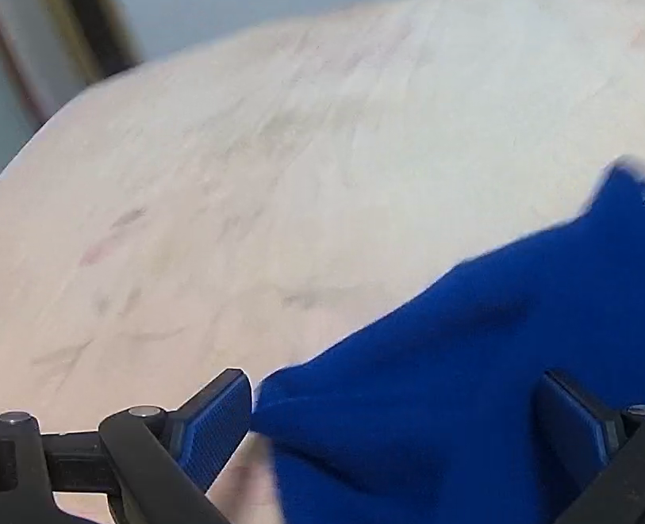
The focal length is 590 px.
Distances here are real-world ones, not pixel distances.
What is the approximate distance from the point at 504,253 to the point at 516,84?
0.17 meters

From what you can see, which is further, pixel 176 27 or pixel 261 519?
pixel 176 27

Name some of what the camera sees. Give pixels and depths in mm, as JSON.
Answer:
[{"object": "peach bedsheet", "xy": [321, 153], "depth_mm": 335}]

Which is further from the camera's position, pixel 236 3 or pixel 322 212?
pixel 236 3

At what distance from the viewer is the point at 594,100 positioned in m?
0.29

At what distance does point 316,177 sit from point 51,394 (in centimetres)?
17.6

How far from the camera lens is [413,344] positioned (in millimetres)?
192

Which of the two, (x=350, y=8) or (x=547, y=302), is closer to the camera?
(x=547, y=302)

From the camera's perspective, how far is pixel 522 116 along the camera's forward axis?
0.30m

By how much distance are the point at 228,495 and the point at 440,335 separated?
0.289 feet

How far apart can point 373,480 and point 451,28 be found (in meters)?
0.38

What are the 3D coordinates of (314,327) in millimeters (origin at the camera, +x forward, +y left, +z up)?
(232, 3, -25)

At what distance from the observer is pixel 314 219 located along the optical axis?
287 mm

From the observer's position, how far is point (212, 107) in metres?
0.45

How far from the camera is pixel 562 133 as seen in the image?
278 millimetres

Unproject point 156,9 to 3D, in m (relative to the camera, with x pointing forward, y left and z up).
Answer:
(1.210, 0.384, 0.556)

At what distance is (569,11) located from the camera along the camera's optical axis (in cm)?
40.1

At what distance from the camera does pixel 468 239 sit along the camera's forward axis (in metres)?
0.24
